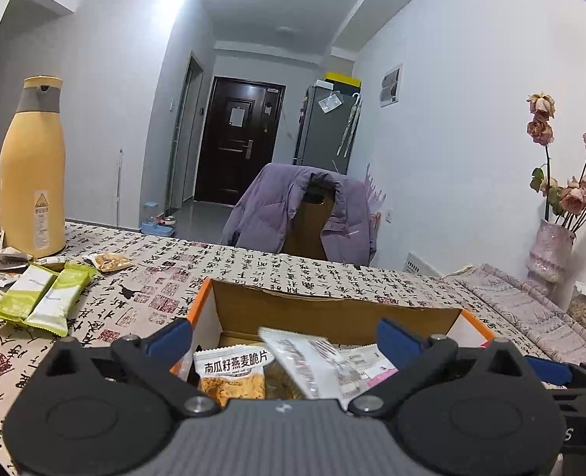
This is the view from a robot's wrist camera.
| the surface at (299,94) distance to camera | 14.1 feet. |
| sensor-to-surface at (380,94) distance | 7.4 feet. |
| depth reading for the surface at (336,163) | 9.8 feet. |
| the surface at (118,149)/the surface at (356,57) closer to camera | The surface at (118,149). |
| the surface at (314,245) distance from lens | 3.9 feet. |
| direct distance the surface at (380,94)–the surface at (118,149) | 7.9 feet. |
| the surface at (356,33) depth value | 8.6 feet. |
